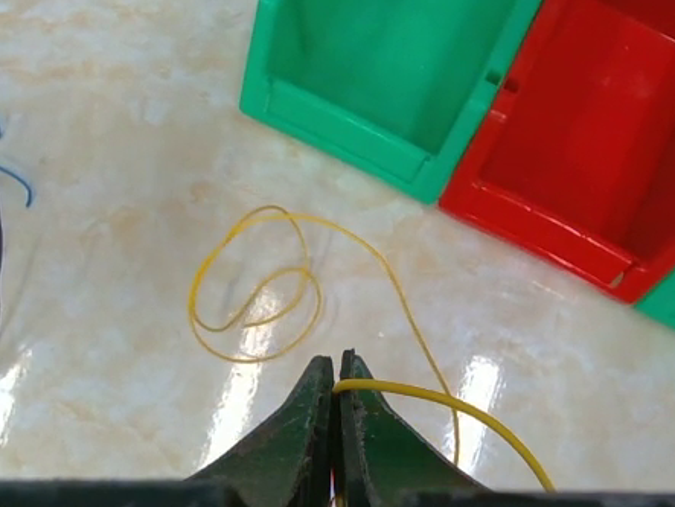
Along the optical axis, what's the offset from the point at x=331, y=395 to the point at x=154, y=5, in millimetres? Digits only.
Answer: 261
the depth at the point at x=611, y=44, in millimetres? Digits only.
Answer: 364
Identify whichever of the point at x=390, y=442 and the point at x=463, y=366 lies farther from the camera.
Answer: point at x=463, y=366
